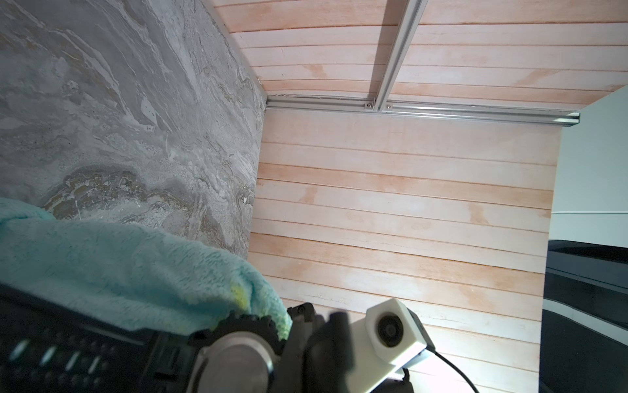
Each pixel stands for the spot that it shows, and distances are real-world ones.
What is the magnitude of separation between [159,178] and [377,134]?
626mm

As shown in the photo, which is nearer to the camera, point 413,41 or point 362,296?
point 413,41

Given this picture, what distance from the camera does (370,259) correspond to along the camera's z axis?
725mm

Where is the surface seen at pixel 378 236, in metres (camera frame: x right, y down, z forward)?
(0.230, 0.111, 0.723)

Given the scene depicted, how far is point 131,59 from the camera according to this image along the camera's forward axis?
0.879 ft

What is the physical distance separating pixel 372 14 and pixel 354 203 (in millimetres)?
465

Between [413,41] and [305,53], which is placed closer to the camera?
[413,41]

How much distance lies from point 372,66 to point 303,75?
18.9cm

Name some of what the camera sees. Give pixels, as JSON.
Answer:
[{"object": "watch", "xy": [245, 327]}, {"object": "cloth", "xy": [118, 265]}]

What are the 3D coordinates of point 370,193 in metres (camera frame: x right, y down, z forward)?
(0.206, -0.023, 0.728)

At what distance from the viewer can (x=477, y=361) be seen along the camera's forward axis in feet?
2.22

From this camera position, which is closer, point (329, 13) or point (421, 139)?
point (329, 13)

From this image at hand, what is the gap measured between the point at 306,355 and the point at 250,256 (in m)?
0.74

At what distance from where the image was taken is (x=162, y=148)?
1.077 ft

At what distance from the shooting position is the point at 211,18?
0.40 meters

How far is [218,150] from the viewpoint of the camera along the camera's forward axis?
1.530 feet

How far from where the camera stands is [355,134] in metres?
0.73

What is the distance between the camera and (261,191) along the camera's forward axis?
30.43 inches
